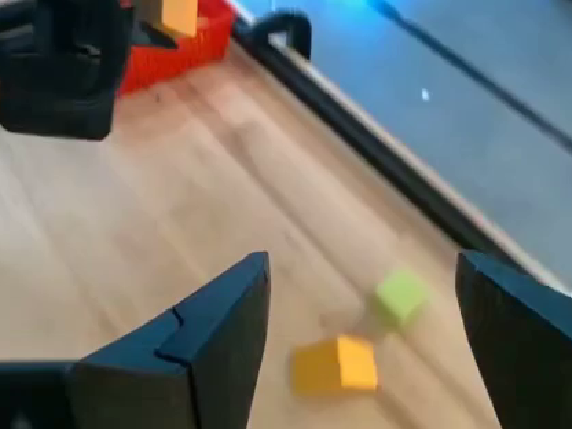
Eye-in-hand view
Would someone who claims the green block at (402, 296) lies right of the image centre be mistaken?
No
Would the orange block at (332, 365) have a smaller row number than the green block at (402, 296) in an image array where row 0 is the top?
No
